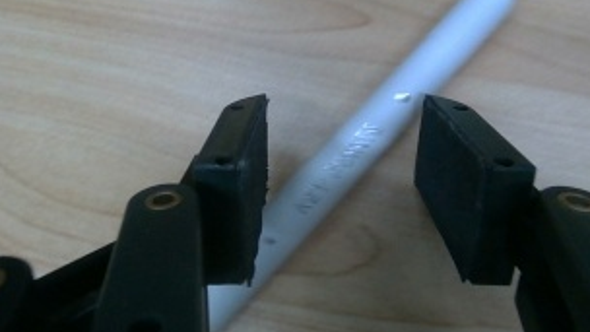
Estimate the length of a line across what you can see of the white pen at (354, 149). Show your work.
True size ≈ 1.2 cm
Endpoints: (336, 133), (371, 164)
Size in pixels = √((371 − 336)² + (164 − 133)²) = 47 px
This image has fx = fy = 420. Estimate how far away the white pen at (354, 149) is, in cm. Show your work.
Distance = focal length × true size / size in pixels = 420 × 1.2 / 47 = 10.7 cm
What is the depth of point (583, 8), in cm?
12.1
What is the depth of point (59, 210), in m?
0.118
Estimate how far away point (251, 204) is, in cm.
7.8
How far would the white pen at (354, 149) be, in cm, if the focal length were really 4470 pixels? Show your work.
Distance = focal length × true size / size in pixels = 4470 × 1.2 / 47 = 114.1 cm
